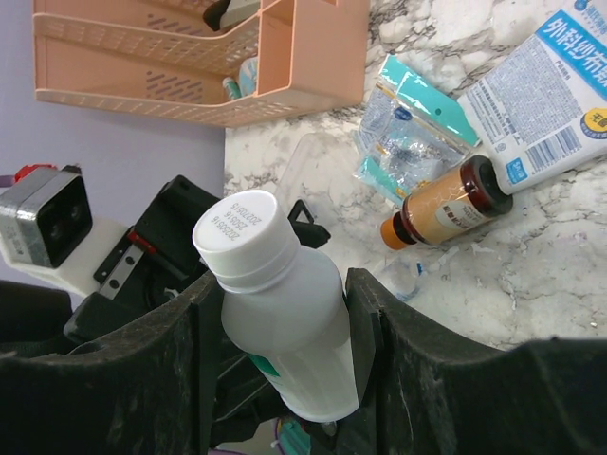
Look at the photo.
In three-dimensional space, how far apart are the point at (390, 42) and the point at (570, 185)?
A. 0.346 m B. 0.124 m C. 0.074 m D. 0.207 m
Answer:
D. 0.207 m
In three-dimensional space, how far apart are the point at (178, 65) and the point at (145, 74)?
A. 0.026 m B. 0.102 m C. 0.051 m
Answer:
C. 0.051 m
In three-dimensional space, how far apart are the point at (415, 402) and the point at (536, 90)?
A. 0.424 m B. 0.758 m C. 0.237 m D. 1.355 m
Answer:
C. 0.237 m
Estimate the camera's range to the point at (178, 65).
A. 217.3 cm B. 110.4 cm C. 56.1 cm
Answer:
C. 56.1 cm
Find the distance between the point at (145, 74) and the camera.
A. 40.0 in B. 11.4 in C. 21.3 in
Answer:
C. 21.3 in
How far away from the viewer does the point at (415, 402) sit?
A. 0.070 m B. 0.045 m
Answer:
A. 0.070 m
